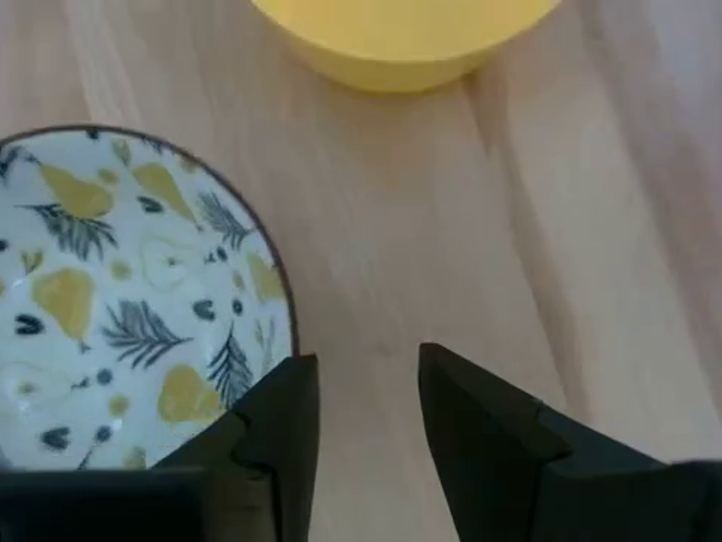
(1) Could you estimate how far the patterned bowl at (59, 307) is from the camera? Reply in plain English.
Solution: Depth: 0.164 metres.
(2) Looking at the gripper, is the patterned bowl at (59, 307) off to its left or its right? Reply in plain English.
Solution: Pretty sure it's left.
